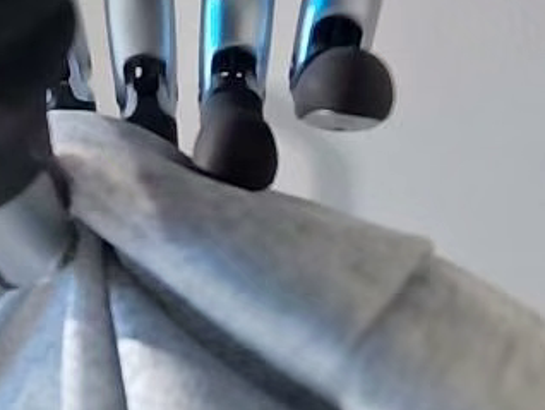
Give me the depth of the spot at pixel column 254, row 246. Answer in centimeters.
Roughly 9.0 centimeters.
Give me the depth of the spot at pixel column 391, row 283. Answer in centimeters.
Roughly 8.9 centimeters.
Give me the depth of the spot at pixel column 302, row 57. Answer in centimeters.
Roughly 12.9 centimeters.
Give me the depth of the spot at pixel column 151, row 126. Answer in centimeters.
Roughly 14.7 centimeters.
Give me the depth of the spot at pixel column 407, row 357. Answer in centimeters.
Roughly 8.3 centimeters.
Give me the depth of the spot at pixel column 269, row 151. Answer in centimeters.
Roughly 13.2 centimeters.
